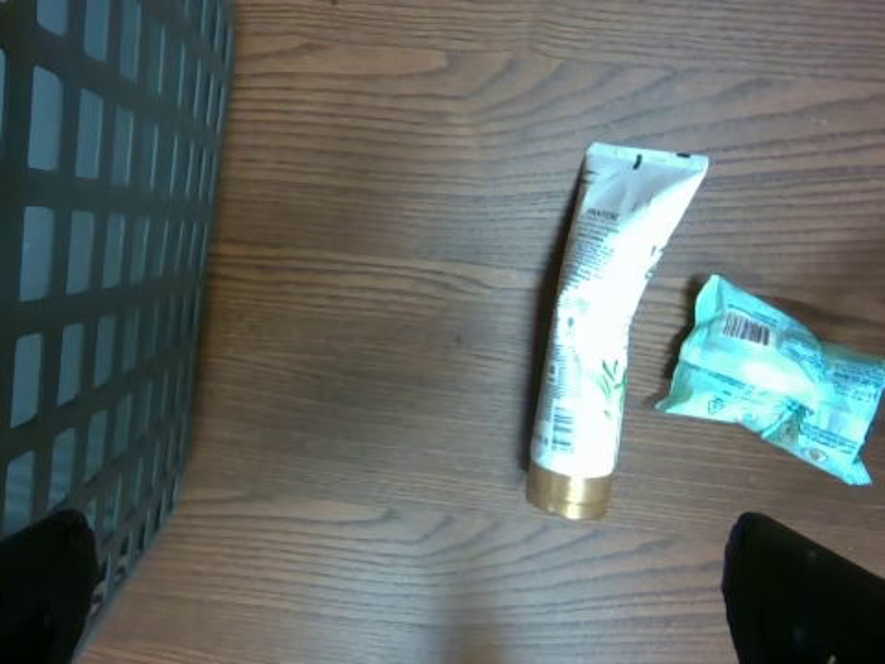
The gap from the gripper tips to the grey basket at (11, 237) is around 13 centimetres.
Aligning the TCP with the teal packet requires a shift to the right.
Looking down the gripper's axis, the fingertips are behind the teal packet by 21 centimetres.
